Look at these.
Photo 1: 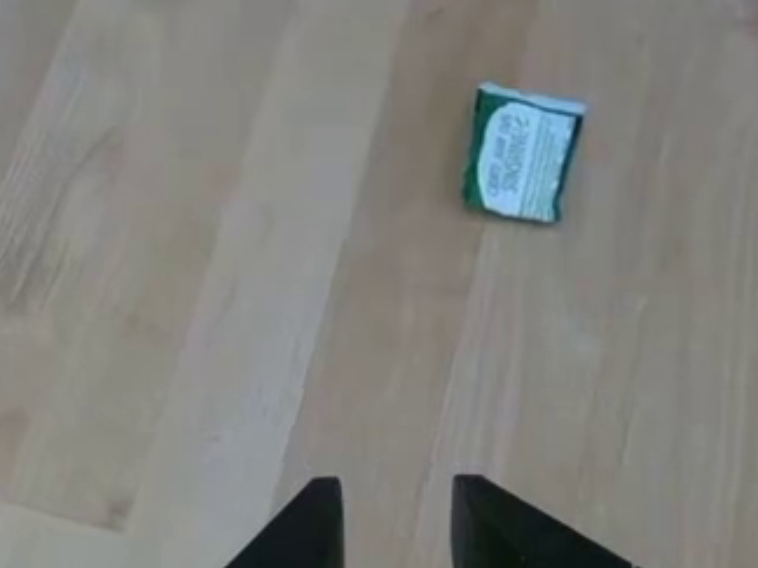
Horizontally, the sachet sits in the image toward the right.
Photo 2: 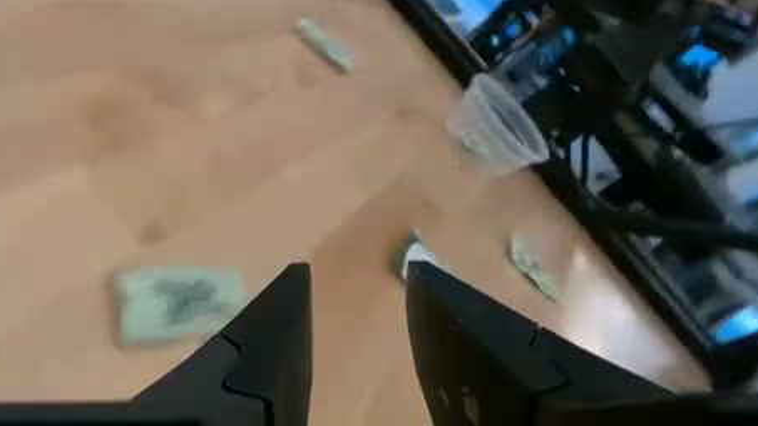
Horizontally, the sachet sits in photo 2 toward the left.
